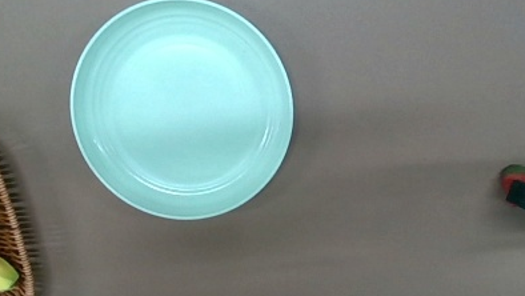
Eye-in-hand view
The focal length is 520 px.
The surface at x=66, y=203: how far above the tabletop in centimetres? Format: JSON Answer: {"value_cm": 0.0}
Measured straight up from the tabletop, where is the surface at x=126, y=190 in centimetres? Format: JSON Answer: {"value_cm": 1.9}
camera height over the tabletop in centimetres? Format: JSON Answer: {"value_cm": 48.3}
